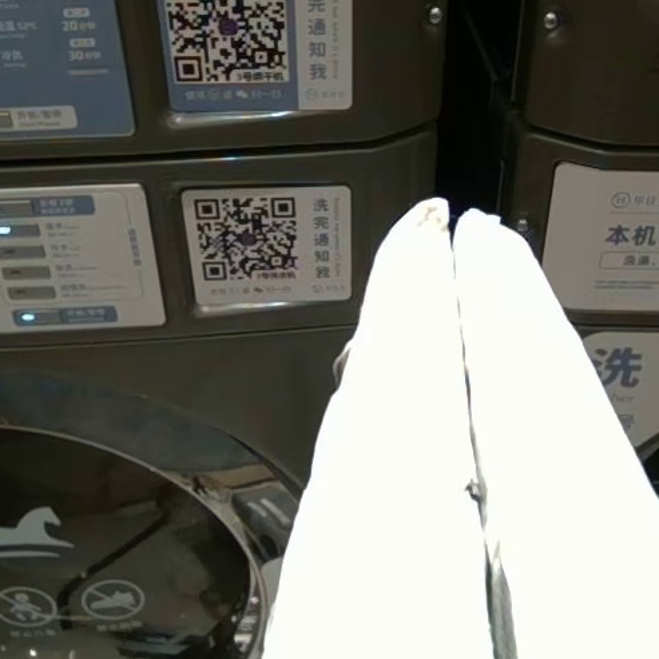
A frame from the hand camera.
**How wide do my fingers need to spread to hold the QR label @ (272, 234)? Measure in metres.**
0.099 m.

